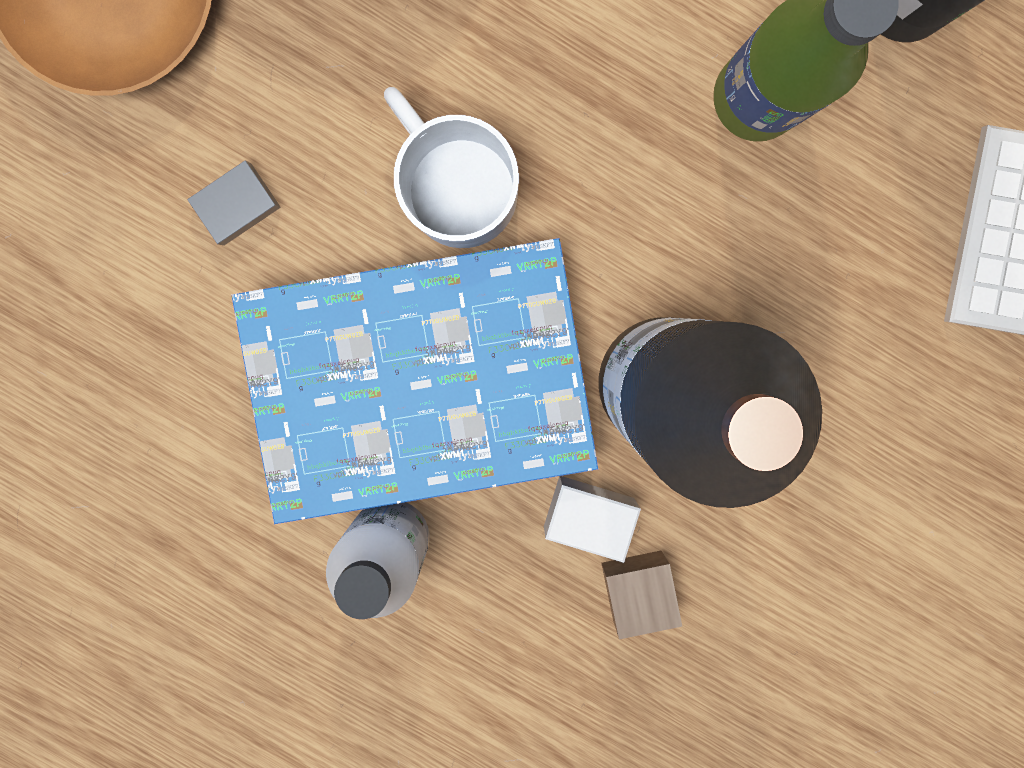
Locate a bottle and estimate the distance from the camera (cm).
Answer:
(798, 64), 59.7 cm

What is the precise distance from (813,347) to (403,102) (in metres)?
0.315

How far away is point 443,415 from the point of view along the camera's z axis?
2.338ft

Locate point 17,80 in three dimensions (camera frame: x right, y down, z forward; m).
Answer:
(-0.327, -0.200, 0.760)

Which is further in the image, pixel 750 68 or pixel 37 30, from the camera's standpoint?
pixel 37 30

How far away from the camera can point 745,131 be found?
2.425ft

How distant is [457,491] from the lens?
0.716 m

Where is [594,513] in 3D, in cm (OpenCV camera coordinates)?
(5.3, 8.3, 73.4)

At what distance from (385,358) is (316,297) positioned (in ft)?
0.185

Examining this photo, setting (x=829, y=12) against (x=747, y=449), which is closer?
(x=747, y=449)

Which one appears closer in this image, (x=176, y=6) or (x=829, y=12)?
(x=829, y=12)

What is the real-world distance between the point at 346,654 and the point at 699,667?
0.792 feet

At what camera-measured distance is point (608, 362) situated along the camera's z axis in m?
0.728

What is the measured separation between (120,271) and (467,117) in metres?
0.266

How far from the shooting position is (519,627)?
785mm

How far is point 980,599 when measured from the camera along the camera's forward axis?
784 mm

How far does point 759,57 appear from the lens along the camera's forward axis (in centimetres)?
62.2

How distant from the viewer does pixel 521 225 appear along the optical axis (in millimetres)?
766
